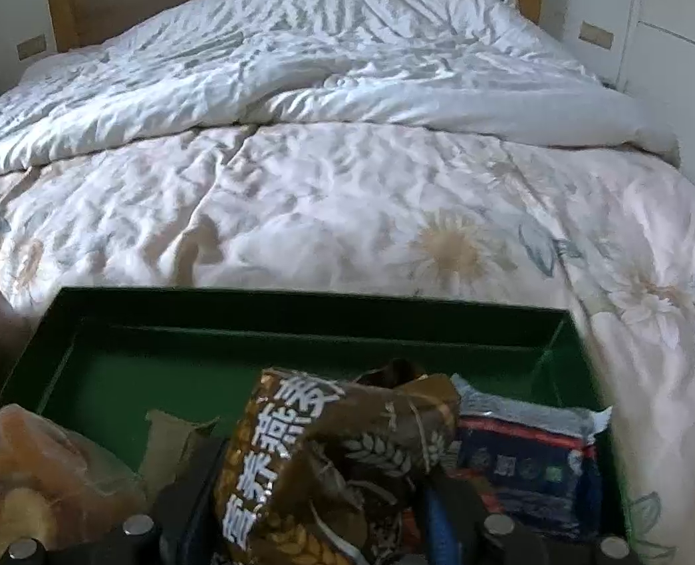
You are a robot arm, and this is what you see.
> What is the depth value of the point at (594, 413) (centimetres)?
15.2
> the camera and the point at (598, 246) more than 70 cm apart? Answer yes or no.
no
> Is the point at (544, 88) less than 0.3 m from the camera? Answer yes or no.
no
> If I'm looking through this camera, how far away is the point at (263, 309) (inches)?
8.3
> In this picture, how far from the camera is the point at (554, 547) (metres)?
0.065
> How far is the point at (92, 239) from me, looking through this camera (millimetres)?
292
